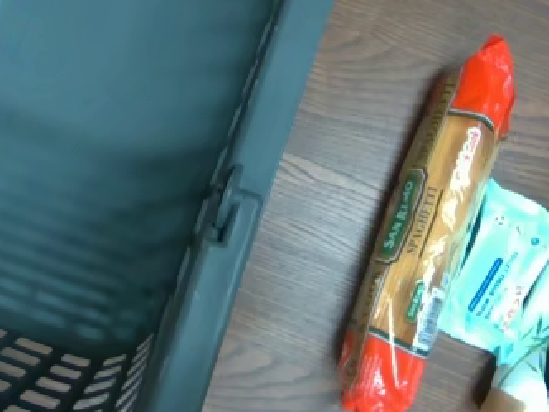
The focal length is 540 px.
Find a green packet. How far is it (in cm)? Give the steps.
Pixel: (520, 237)
Opposite edges: (478, 346), (532, 200)
Apparent size = √((532 - 478)² + (346 - 200)²) = 156 px
Physical size ≈ 12.4 cm
Depth = focal length × physical size / apparent size = 540 × 12.4 / 156 = 42.9 cm
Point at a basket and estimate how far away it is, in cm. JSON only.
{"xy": [27, 19], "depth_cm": 44.2}
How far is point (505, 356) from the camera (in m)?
0.412
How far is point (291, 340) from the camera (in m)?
0.435
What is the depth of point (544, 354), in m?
0.404
